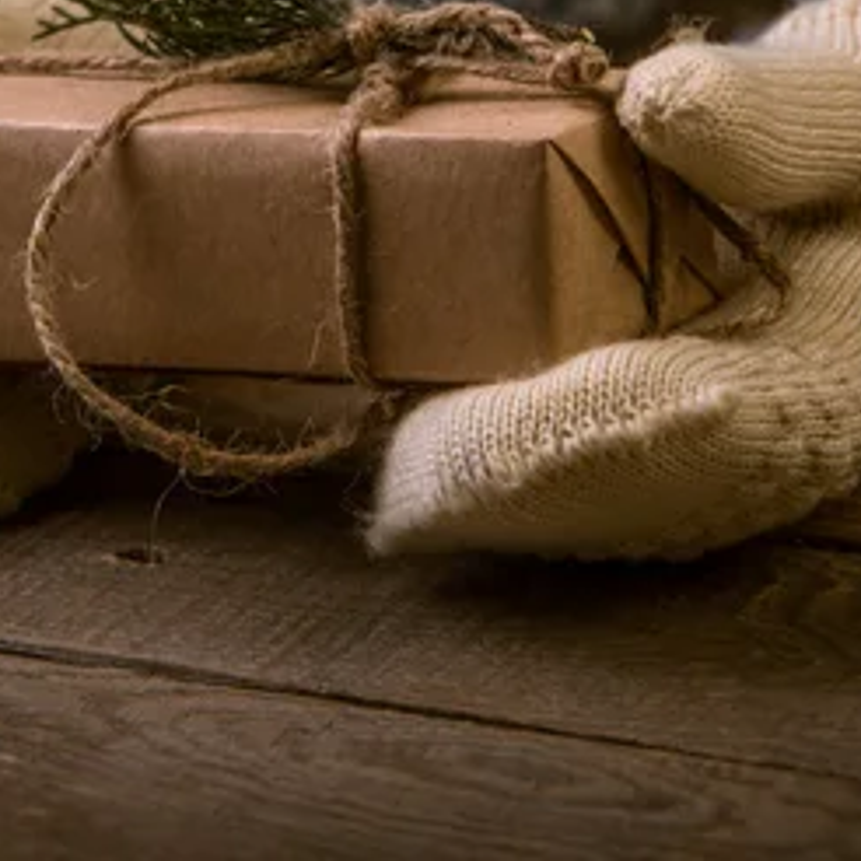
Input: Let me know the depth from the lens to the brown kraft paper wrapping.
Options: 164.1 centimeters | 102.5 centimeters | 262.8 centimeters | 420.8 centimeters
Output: 102.5 centimeters
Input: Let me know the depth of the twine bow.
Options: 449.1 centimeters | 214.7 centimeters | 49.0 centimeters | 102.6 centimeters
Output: 102.6 centimeters
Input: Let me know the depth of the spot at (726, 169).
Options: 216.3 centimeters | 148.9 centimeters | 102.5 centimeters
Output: 102.5 centimeters
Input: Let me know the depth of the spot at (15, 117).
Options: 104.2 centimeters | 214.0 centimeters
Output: 104.2 centimeters
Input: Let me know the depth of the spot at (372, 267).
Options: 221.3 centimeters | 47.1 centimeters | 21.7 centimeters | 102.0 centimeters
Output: 102.0 centimeters
